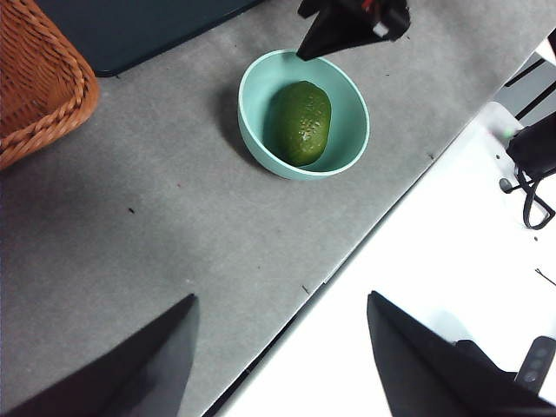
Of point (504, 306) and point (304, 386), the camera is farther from point (504, 306).
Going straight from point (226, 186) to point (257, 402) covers 0.177 meters.
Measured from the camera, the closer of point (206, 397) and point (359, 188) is point (206, 397).
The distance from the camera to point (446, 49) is 0.511 meters.
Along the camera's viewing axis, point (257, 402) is 0.303 meters out.
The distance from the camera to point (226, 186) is 0.348 meters.
